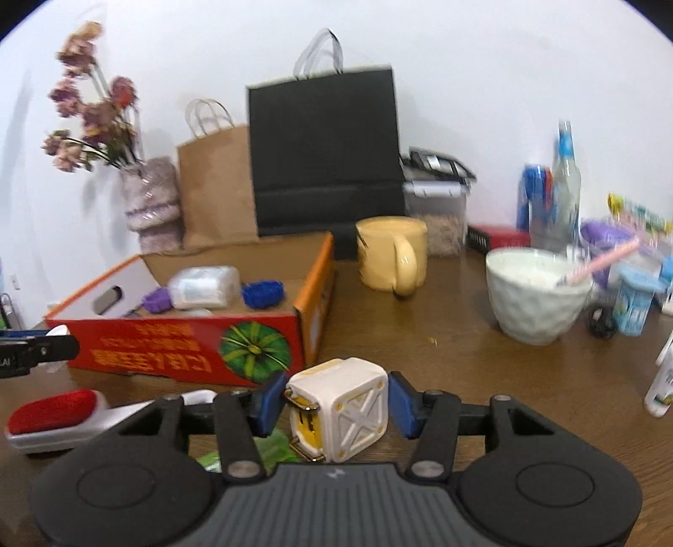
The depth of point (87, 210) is 70.6 cm.
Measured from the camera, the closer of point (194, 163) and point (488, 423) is point (488, 423).
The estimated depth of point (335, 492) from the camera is 5.0 cm.
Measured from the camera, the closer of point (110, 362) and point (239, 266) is point (110, 362).
